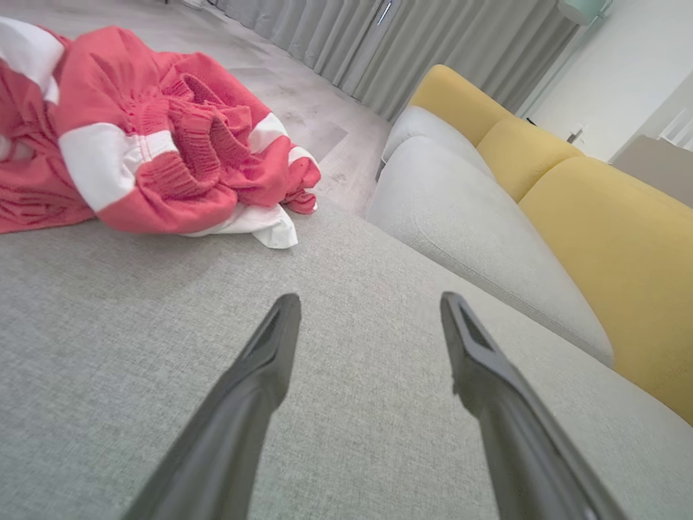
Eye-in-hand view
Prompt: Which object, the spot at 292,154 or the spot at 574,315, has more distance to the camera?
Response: The spot at 574,315.

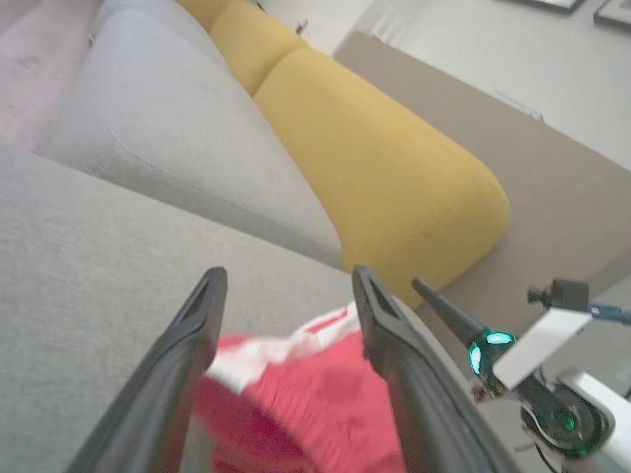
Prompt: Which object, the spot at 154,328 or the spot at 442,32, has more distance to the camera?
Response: The spot at 442,32.

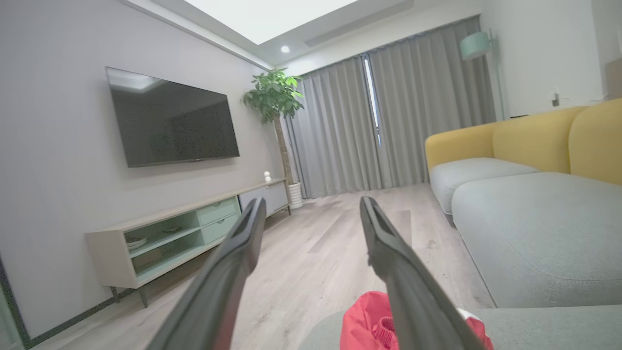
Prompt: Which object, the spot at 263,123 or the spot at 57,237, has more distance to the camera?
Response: The spot at 263,123.

